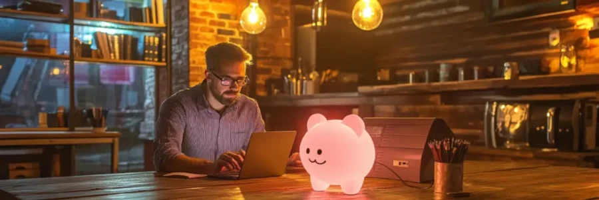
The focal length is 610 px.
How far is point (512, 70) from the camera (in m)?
4.50
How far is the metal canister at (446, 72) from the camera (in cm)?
534.4
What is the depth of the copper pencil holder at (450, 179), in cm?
164.6
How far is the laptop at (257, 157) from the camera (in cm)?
204.7
